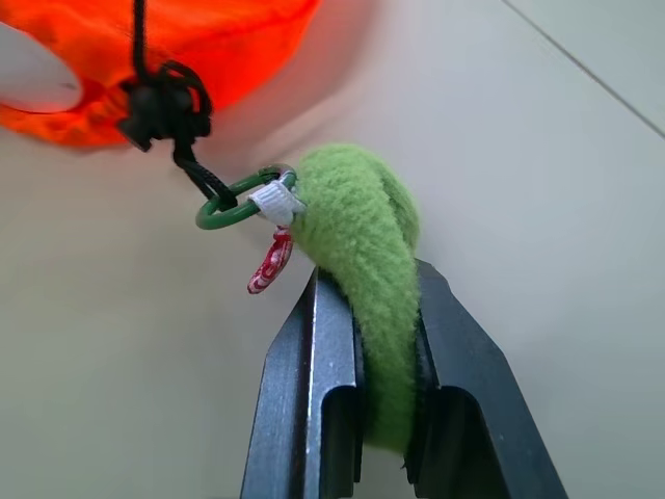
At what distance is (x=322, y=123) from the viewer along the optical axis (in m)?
0.156

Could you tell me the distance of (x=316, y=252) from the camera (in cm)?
7.7

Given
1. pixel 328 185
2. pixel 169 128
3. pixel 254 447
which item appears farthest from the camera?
pixel 169 128

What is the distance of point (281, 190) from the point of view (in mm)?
78

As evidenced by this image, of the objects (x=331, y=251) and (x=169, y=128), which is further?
(x=169, y=128)

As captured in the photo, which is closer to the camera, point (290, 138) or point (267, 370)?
point (267, 370)

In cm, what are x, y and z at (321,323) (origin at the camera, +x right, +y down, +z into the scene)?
(-0.1, 1.2, 6.6)

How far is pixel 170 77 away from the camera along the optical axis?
108 mm

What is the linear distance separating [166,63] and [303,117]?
5.8 centimetres

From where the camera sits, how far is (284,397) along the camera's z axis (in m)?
0.058

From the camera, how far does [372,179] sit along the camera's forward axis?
8.0 centimetres

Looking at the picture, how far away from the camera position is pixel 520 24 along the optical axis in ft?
0.670

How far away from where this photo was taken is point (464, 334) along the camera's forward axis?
6.5cm

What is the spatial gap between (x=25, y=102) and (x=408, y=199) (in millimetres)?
123

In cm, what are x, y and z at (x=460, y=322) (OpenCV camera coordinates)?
(2.2, 1.2, 6.7)

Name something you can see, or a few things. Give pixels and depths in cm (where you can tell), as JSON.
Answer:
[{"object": "green ring", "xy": [234, 216]}, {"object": "white tube", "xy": [31, 73]}, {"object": "green fuzzy ball", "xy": [374, 251], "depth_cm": 7.0}]

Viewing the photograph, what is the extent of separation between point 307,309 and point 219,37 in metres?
0.094

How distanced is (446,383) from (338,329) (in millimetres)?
18
